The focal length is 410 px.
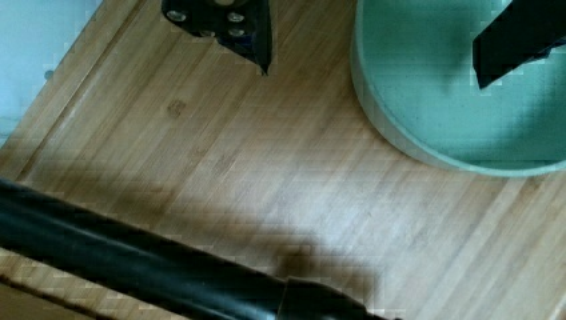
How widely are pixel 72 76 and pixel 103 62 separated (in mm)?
17

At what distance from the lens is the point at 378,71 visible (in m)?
0.205

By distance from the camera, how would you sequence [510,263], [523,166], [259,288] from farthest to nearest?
[510,263]
[523,166]
[259,288]

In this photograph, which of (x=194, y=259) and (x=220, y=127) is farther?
(x=220, y=127)

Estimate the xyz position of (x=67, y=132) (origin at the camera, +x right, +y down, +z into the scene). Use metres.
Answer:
(-0.113, -0.012, 0.211)

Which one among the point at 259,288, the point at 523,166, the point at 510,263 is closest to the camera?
the point at 259,288

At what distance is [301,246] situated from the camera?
20.6 centimetres

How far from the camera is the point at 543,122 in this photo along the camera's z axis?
191mm

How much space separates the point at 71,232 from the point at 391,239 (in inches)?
5.58

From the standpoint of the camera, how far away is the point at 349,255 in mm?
205

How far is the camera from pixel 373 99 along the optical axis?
0.156 m

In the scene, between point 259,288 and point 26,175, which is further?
point 26,175

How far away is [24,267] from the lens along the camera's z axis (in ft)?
0.674

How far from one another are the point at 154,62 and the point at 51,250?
110mm

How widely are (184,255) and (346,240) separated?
0.304 feet

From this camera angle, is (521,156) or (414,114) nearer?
(521,156)

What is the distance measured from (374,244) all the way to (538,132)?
91 mm

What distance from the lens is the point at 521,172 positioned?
0.150 metres

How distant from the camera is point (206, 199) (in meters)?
0.208

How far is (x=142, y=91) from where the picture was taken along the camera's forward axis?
0.693ft

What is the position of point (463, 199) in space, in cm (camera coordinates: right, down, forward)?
(8.7, 2.2, 20.5)

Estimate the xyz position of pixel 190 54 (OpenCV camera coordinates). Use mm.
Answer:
(-51, -52, 212)
